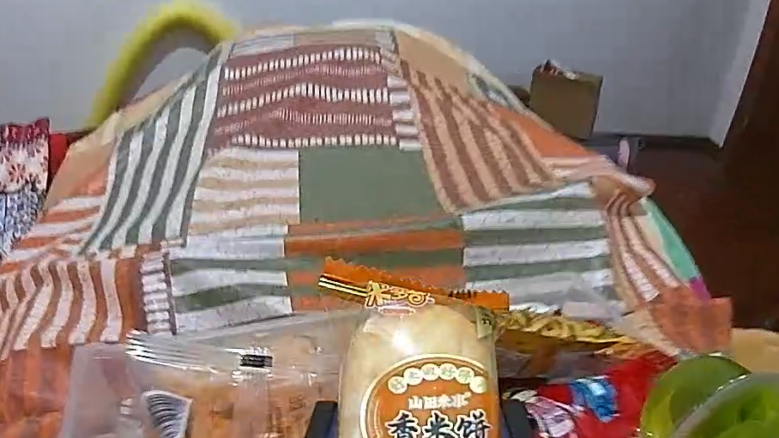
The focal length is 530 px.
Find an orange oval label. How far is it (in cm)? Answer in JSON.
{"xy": [427, 417], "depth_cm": 10.4}
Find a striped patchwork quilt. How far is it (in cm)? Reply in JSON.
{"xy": [375, 146], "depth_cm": 45.8}
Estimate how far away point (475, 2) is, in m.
1.43
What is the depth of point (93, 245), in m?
0.36
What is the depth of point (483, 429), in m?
0.10
